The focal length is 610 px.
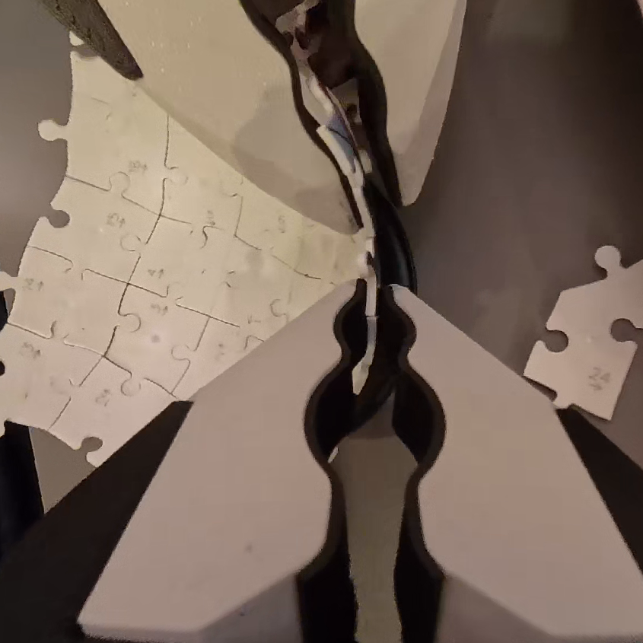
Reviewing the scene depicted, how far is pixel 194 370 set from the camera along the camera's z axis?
19.0 centimetres

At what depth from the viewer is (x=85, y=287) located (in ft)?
0.629

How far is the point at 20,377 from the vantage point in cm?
18.6

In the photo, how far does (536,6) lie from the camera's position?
15.4cm

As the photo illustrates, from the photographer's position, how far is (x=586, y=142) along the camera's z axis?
0.479ft

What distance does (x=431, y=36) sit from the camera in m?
0.116

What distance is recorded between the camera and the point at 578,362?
5.67 inches

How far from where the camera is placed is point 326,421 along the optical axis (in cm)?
10.0

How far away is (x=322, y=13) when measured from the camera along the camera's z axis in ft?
0.606
